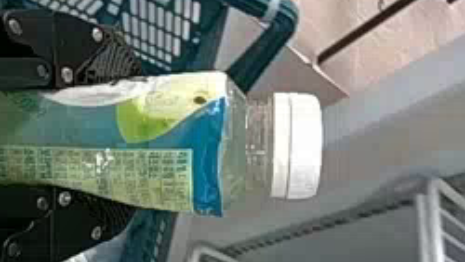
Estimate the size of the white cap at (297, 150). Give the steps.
Real span ≈ 3.9 cm
Opposite edges: (296, 198), (299, 94)
Apparent span = √((299 − 296)² + (198 − 94)²) = 104 px
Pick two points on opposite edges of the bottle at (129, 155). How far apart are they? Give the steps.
Real span ≈ 4.4 cm
Opposite edges: (129, 80), (129, 203)
Apparent span = 203 − 80 = 123 px
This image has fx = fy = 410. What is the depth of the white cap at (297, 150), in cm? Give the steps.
Depth = focal length × real span ÷ apparent span = 410 × 3.9 ÷ 104 = 15.4 cm
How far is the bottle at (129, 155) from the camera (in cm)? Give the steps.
Depth = focal length × real span ÷ apparent span = 410 × 4.4 ÷ 123 = 14.7 cm
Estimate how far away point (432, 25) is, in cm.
224.6
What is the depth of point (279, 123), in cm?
15.0
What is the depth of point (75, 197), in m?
0.141
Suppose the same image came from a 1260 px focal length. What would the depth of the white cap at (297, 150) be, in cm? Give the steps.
Depth = focal length × real span ÷ apparent span = 1260 × 3.9 ÷ 104 = 47.2 cm
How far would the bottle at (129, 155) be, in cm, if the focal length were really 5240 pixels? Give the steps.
Depth = focal length × real span ÷ apparent span = 5240 × 4.4 ÷ 123 = 187.4 cm
